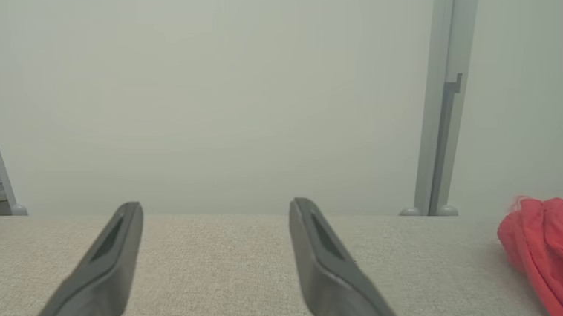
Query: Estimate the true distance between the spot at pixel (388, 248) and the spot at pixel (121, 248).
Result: 36.7 centimetres
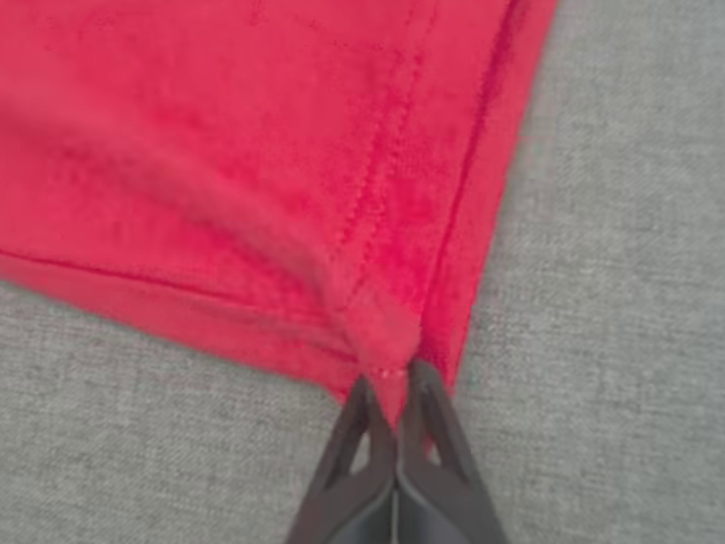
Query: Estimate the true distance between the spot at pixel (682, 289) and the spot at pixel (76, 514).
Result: 11.4 centimetres
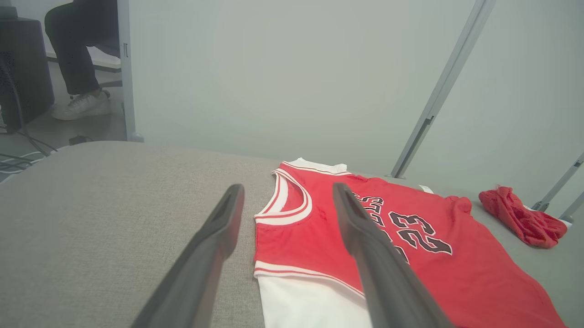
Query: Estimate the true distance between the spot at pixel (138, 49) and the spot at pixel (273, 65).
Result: 37.2 centimetres
